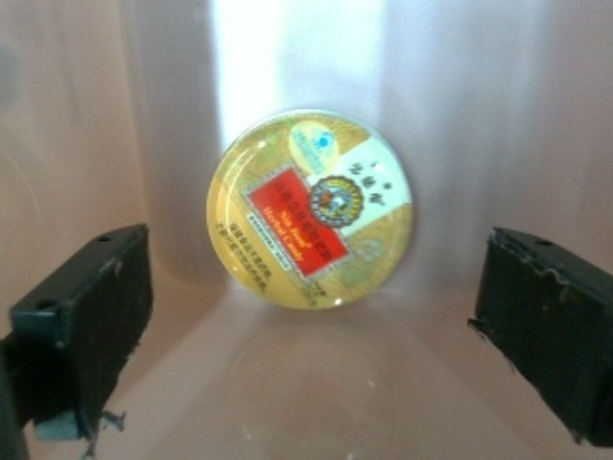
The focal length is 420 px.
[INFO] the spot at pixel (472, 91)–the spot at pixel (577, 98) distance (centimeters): 3
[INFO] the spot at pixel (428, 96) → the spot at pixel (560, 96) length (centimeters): 4
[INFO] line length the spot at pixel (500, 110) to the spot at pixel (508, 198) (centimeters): 3
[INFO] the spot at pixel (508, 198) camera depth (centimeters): 16
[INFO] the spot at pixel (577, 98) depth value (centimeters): 15
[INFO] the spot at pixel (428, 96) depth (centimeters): 15
